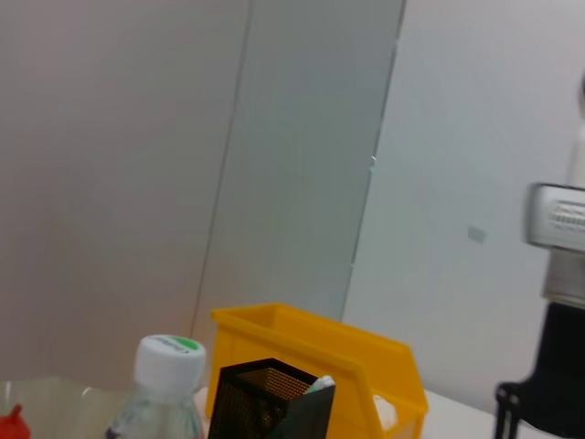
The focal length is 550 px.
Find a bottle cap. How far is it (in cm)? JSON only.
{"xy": [169, 365], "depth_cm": 24.9}
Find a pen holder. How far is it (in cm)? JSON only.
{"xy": [262, 402], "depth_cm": 42.9}
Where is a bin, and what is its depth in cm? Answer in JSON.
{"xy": [352, 349], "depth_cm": 66.1}
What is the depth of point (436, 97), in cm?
95.3
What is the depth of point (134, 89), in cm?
53.4
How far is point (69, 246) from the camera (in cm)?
51.0
